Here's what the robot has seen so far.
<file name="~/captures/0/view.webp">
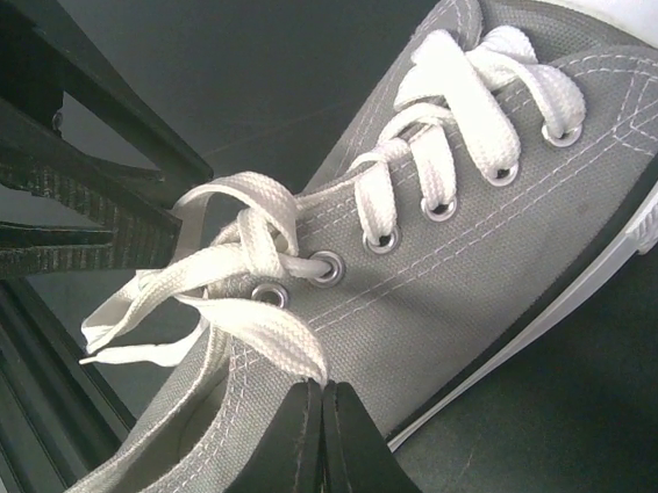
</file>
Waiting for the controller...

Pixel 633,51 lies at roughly 10.5 cm from the camera.
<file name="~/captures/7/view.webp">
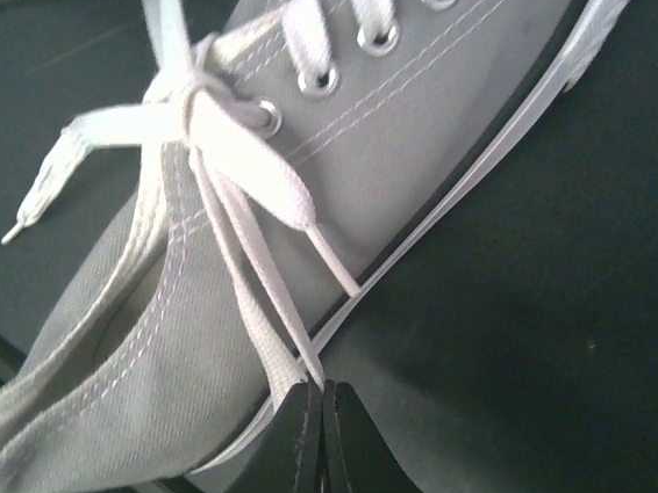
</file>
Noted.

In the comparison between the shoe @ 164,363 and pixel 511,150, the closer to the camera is the shoe @ 164,363.
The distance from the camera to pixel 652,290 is 12.6 cm.
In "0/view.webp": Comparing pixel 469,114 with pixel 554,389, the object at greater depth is pixel 554,389.
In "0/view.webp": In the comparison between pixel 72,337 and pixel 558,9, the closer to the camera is pixel 558,9.
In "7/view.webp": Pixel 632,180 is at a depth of 12.9 cm.
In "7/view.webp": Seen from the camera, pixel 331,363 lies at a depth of 15.1 cm.
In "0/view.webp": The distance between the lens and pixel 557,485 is 13.2 cm.
